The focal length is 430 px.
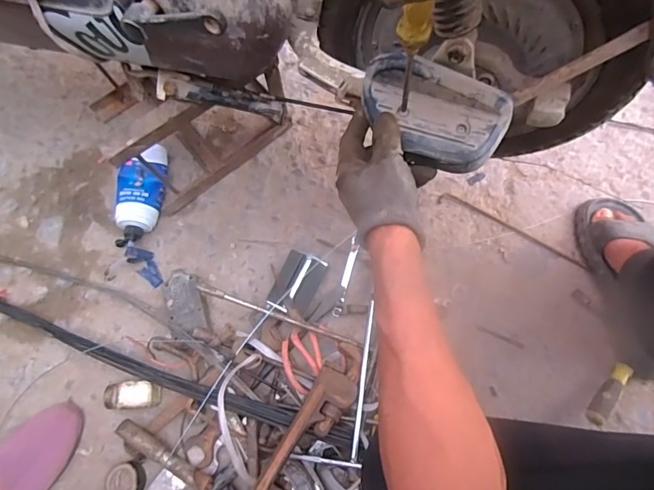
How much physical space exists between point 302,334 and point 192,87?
1.314ft

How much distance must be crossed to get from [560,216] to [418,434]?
57.4 centimetres

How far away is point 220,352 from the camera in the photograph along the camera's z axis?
643 mm

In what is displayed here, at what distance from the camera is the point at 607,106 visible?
1.545 ft

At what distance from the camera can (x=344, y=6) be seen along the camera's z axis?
47.7cm

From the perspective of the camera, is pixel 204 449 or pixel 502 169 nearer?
pixel 204 449

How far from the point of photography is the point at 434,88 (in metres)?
0.418

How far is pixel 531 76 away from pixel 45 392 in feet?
2.676

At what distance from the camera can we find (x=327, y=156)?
808 millimetres

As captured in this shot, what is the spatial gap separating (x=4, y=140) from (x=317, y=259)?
0.681 meters

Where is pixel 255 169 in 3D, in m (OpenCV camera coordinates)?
(-0.135, -0.141, 0.804)

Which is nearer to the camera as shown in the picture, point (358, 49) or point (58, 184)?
point (358, 49)

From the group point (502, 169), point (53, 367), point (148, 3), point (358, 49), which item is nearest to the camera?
point (148, 3)

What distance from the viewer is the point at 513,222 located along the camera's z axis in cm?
74.7

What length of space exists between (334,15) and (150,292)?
1.726ft

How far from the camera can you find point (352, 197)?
40.9 cm

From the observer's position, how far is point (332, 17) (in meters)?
0.494

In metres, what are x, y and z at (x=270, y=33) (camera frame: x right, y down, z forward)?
(-0.058, -0.217, 0.439)

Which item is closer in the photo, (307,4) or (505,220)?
(307,4)

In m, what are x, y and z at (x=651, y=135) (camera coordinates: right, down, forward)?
(0.603, -0.203, 0.796)

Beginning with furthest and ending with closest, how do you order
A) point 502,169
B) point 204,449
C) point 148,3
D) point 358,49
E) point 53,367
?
point 502,169, point 53,367, point 204,449, point 358,49, point 148,3

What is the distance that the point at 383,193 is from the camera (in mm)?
382

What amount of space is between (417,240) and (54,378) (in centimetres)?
63.9
